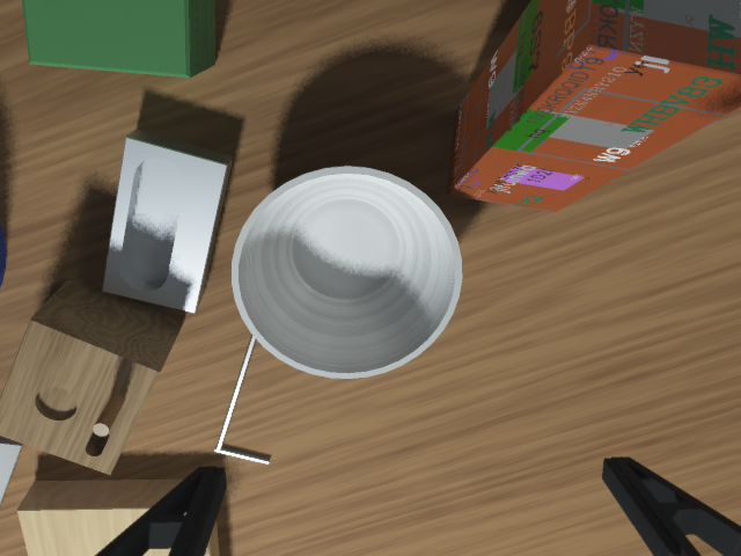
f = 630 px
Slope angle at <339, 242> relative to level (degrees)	0°
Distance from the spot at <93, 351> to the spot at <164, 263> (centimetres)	5 cm
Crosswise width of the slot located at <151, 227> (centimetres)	2 cm
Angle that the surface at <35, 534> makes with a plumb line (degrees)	90°
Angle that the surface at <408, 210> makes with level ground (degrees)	53°
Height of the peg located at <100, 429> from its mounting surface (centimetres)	2 cm
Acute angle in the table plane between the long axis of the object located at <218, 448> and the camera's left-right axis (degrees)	71°
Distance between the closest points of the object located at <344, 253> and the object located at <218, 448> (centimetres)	2 cm
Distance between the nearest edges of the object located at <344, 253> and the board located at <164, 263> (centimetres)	2 cm
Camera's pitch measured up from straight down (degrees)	24°
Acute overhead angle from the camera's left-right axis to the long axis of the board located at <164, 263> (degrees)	73°
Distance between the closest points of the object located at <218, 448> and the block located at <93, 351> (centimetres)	3 cm
